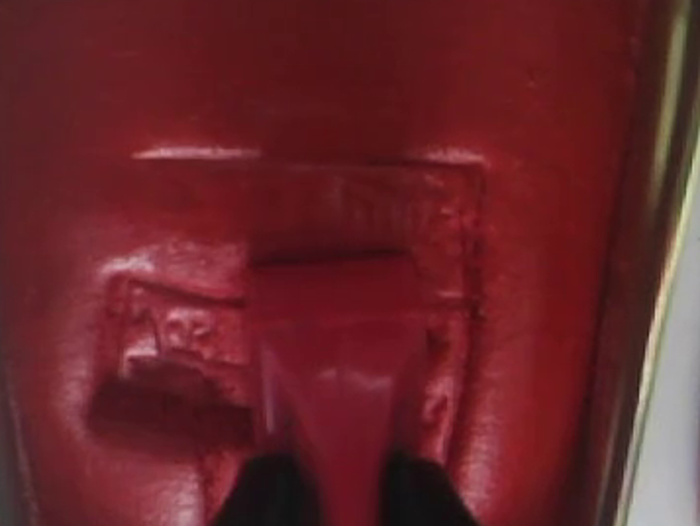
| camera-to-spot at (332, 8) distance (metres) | 0.104 |
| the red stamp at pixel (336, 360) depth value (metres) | 0.101 |
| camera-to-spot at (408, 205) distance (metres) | 0.111 |
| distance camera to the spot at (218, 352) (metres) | 0.114 |
